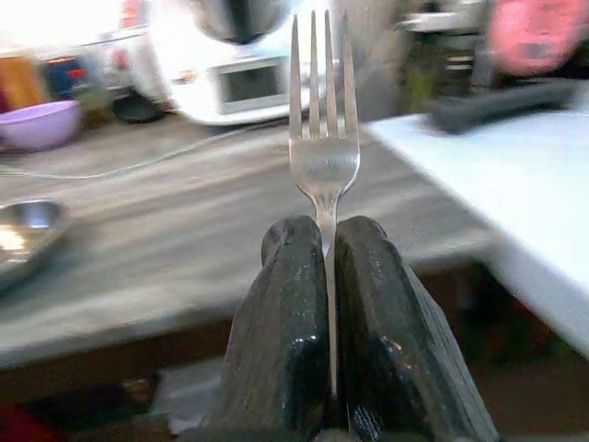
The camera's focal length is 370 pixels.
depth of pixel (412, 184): 38 centimeters
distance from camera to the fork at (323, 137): 13 centimeters
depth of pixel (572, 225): 29 centimeters
